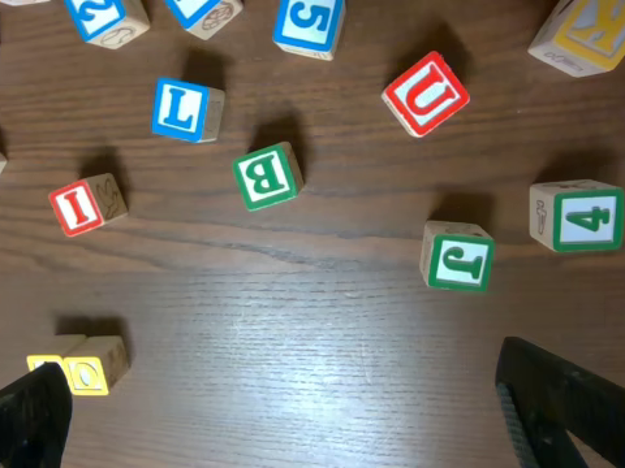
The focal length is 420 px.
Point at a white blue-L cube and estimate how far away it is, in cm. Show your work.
Location: (189, 103)
Edges: (181, 140), (192, 85)
Apparent span = √((192 - 181)² + (140 - 85)²) = 56 px
Actual span ≈ 3.0 cm
Distance = focal length × actual span / apparent span = 420 × 3.0 / 56 = 22.5 cm
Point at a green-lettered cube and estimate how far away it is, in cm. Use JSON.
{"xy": [577, 207], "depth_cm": 20.1}
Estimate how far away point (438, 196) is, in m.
0.24
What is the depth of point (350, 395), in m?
0.29
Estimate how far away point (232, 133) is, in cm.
25.7
